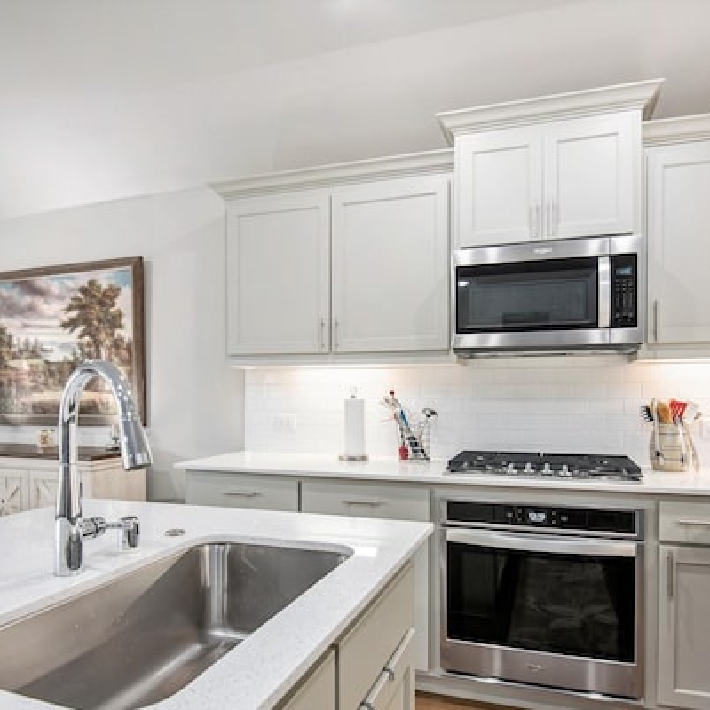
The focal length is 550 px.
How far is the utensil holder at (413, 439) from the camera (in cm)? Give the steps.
Endpoints: (422, 422), (422, 460)
Real size ≈ 19.8 cm
Apparent size = 460 - 422 = 38 px
Depth = focal length * real size / apparent size = 550 * 19.8 / 38 = 286.6 cm
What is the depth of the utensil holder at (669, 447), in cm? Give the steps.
Endpoints: (671, 423), (671, 472)
Real size ≈ 21.7 cm
Apparent size = 472 - 423 = 49 px
Depth = focal length * real size / apparent size = 550 * 21.7 / 49 = 243.6 cm
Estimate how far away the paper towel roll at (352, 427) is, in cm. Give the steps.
Endpoints: (354, 394), (354, 461)
Real size ≈ 34.7 cm
Apparent size = 461 - 394 = 67 px
Depth = focal length * real size / apparent size = 550 * 34.7 / 67 = 284.9 cm
